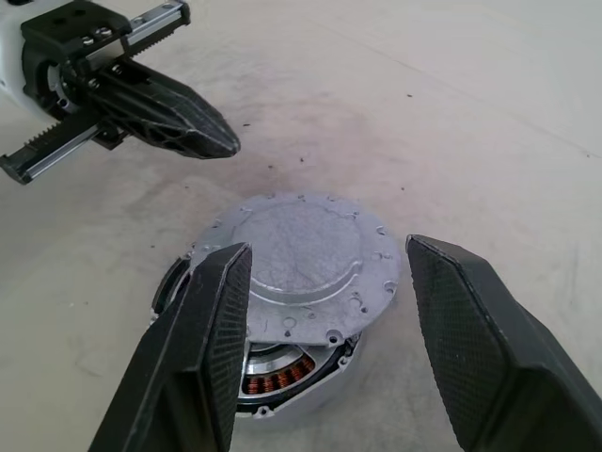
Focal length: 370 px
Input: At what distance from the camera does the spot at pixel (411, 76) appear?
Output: 31.8 cm
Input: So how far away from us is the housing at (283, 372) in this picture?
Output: 14.6 cm
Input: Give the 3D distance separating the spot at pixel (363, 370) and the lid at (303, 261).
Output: 5.9 cm
